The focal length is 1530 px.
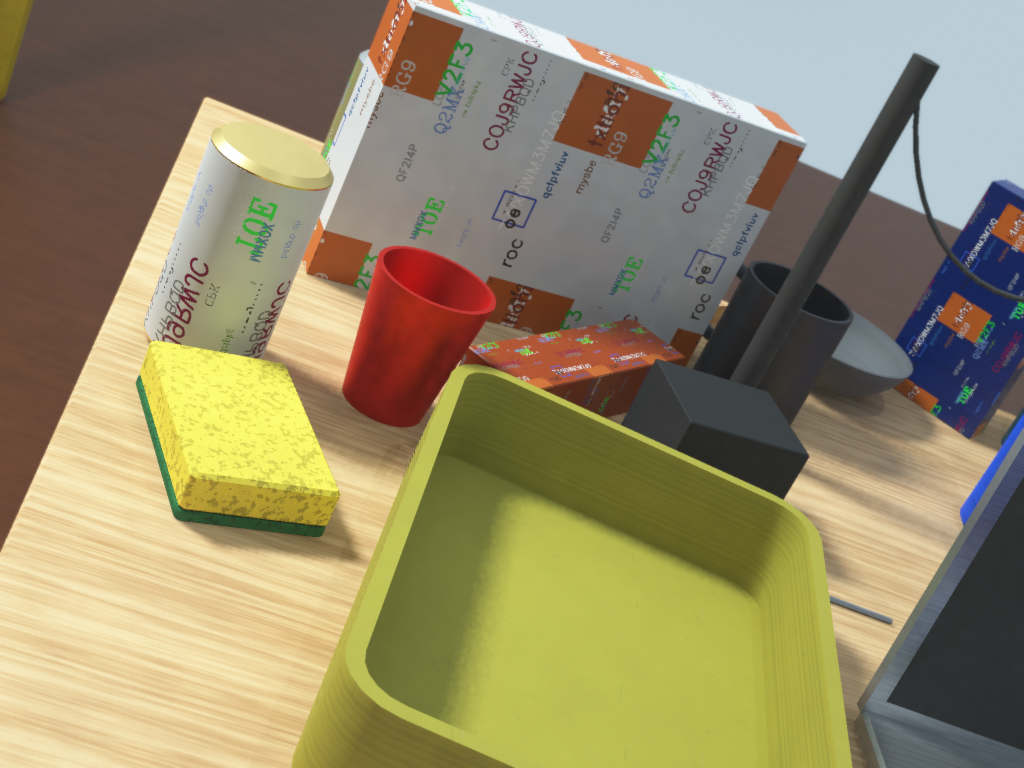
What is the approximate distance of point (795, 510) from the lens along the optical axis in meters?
0.829

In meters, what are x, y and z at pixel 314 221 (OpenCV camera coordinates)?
(-0.102, -0.084, 0.788)

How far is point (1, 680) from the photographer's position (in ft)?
1.836

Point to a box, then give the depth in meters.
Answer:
[971, 321], 1.207 meters

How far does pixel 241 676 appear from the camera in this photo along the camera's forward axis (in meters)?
0.617

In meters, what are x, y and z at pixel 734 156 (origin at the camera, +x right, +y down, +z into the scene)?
(0.146, -0.150, 1.002)

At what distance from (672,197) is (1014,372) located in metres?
0.365

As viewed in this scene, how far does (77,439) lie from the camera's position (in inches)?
27.92

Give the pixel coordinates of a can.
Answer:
(239, 241)

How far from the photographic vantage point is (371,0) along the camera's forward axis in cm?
499.8

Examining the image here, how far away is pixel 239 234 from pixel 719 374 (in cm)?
41.4

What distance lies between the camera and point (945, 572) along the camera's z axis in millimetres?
746

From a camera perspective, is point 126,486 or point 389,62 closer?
point 126,486

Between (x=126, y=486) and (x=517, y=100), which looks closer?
(x=126, y=486)

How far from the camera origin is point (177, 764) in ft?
1.840

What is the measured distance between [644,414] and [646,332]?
0.114 m

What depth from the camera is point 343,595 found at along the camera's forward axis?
2.271 feet

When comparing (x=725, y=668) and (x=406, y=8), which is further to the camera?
(x=406, y=8)

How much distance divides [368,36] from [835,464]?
3.784 m
